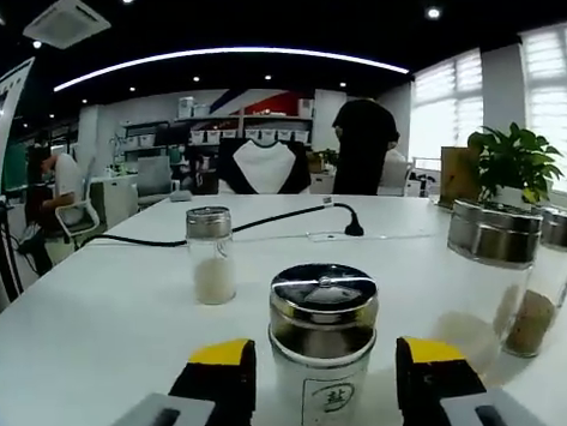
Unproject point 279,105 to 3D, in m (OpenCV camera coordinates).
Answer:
(-0.142, -2.248, 4.935)

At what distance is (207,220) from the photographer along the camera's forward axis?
0.22 m

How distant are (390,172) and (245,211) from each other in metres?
1.91

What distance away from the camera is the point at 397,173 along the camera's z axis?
2197mm

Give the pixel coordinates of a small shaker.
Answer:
[212, 256]

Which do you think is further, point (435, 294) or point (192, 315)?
point (435, 294)

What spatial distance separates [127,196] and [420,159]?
13.996 ft

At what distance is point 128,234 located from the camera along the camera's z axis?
1.474 feet

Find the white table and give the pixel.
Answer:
[80, 341]

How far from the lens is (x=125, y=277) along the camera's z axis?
0.27 metres

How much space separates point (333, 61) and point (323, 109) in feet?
3.50

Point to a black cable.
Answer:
(284,216)

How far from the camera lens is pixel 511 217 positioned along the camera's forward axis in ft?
0.25

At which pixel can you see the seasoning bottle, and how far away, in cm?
(323, 347), 7.7 cm

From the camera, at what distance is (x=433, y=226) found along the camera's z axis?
0.54 meters

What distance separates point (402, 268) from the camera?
309 millimetres

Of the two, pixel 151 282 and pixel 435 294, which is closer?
pixel 435 294

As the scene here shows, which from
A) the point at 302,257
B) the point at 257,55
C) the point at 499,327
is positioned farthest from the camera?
the point at 257,55

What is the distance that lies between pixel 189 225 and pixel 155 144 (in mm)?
3904

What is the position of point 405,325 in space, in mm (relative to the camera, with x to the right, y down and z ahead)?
(104, 99, 185)

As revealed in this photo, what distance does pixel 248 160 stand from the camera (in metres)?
1.18
